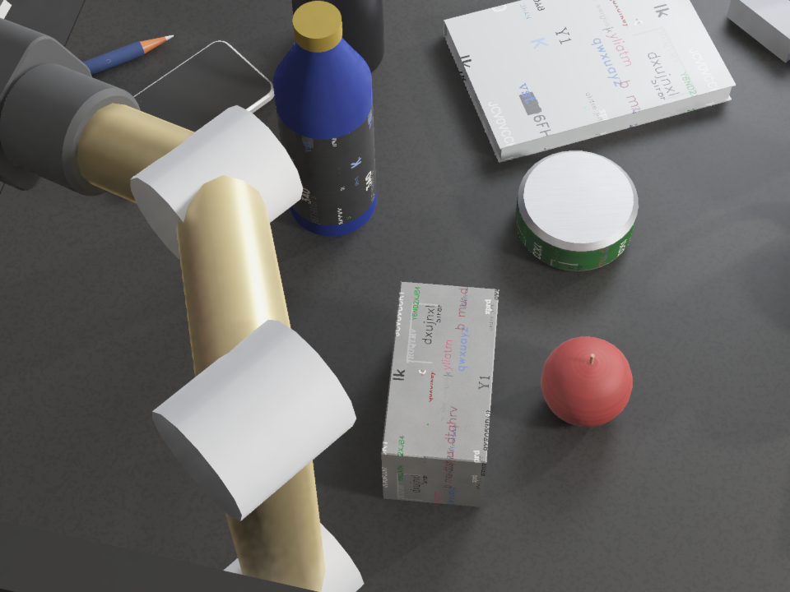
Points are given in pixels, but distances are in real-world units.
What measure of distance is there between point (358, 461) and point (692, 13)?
446 millimetres

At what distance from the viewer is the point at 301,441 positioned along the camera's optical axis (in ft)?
1.828

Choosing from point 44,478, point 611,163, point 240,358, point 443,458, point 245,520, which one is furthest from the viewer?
point 611,163

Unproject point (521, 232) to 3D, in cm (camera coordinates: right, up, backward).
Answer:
(9.0, 4.5, -103.0)

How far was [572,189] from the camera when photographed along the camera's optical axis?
1.022 metres

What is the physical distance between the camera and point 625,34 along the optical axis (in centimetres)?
111.2

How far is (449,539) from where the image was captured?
932 millimetres

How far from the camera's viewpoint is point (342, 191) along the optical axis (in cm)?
99.9

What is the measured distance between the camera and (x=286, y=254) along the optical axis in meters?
1.039

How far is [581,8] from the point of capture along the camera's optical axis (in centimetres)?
112.5

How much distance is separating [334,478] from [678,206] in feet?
1.066

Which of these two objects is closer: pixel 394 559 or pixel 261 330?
pixel 261 330

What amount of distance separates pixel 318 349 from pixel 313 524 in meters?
0.350

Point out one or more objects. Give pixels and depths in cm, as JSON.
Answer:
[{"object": "bottle", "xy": [327, 123], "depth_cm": 92.8}, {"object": "marker", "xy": [123, 54], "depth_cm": 111.8}]

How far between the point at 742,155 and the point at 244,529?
587 mm

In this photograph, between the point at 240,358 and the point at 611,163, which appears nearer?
the point at 240,358

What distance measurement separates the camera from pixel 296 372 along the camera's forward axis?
1.823 feet

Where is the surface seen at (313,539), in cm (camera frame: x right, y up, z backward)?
(-3.8, -11.3, -67.2)
